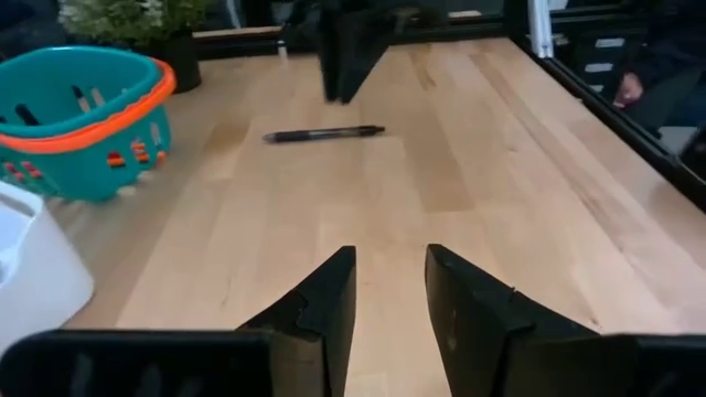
Is the black pen at (x=361, y=131) less than 440 mm from the gripper's fingertips?

Yep

